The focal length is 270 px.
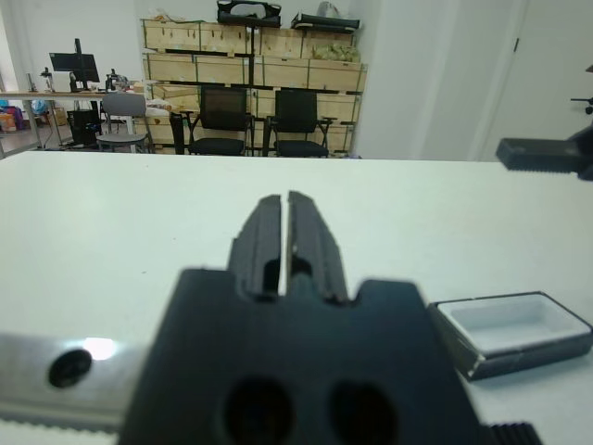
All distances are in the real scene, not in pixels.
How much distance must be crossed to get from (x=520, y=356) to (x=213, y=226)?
314 mm

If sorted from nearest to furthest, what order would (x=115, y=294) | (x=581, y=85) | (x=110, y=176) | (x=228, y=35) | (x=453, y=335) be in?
(x=453, y=335)
(x=115, y=294)
(x=110, y=176)
(x=581, y=85)
(x=228, y=35)

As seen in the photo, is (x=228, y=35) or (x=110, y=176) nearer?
(x=110, y=176)

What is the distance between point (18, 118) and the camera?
3.47 metres

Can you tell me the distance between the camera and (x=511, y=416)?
15.2cm

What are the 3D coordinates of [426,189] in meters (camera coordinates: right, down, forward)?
(0.285, -0.069, 0.542)

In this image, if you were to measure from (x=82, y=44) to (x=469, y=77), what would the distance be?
4.01 m

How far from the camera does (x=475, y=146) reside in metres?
2.66

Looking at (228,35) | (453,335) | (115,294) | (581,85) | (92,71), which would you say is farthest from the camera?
(92,71)

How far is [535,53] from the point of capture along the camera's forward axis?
208.1 cm

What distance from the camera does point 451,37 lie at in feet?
7.69

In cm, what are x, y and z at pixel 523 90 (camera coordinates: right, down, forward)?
(198.4, -110.7, 220.2)

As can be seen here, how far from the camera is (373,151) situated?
2810 millimetres

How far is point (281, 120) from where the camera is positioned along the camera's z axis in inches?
98.60

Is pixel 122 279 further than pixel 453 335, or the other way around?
pixel 122 279

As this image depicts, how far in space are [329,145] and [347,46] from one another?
955 millimetres

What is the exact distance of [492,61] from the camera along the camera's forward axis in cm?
236.9

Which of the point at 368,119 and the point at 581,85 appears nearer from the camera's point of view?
the point at 581,85

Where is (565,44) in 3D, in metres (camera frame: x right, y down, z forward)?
(2.041, -1.302, 1.839)

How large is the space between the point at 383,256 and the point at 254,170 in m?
0.39

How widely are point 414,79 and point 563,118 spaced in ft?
3.84

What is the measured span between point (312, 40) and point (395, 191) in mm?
2708

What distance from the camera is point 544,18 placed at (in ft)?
6.50
